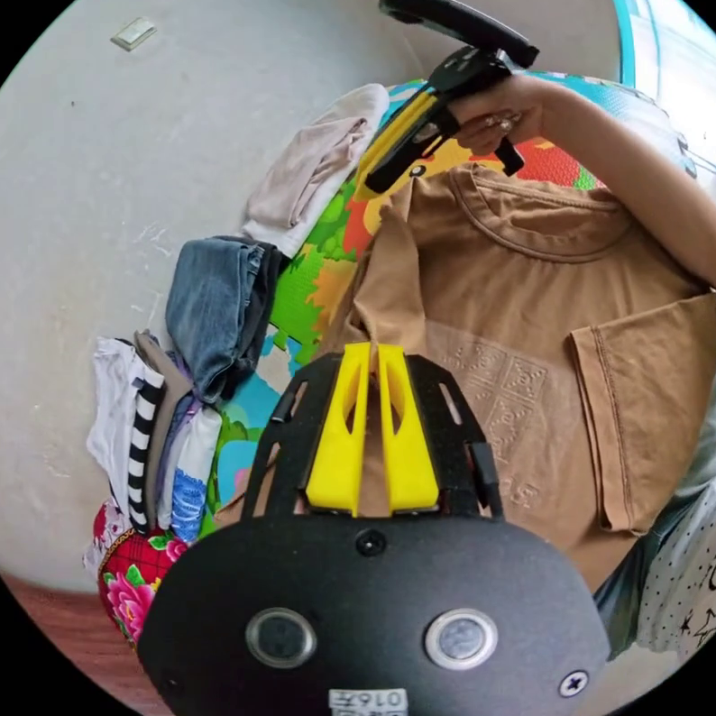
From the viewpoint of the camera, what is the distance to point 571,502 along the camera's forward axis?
192 mm

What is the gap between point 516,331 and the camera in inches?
10.39

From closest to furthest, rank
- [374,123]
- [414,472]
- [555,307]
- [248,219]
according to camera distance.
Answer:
[414,472], [555,307], [374,123], [248,219]

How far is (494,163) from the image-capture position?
29.9cm

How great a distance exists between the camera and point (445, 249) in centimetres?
33.2

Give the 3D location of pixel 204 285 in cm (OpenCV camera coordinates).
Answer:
(-37.9, -17.1, 54.4)

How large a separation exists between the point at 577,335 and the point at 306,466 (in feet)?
0.983

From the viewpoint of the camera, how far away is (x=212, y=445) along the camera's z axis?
56.7 cm

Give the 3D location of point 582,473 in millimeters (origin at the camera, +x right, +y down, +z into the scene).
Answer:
(242, 133, 193)

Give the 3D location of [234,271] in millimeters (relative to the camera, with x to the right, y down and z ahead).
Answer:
(-253, -171, 466)

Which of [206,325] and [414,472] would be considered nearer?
[414,472]

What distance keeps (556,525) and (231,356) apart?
0.589 meters

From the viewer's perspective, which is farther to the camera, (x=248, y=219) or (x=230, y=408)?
(x=248, y=219)

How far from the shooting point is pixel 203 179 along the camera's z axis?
23.67 inches

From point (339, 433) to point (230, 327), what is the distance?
0.475 meters

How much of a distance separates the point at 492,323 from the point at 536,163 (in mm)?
282

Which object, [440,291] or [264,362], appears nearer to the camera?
[440,291]

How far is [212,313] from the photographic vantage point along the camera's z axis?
0.503 meters

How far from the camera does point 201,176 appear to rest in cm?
59.2

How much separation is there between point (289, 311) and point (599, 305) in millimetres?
530

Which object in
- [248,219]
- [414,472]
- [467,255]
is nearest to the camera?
[414,472]

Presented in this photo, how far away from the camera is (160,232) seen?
1.925 feet

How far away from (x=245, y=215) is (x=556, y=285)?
36.40 inches
